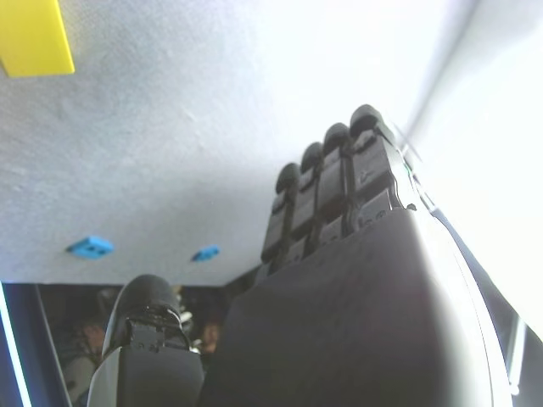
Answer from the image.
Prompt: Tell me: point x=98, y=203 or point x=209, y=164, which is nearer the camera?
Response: I'd say point x=98, y=203.

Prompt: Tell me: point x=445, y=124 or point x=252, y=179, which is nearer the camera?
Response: I'd say point x=252, y=179.

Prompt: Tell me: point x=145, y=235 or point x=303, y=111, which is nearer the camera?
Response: I'd say point x=303, y=111.

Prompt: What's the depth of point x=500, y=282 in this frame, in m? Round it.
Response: 0.66 m from the camera.

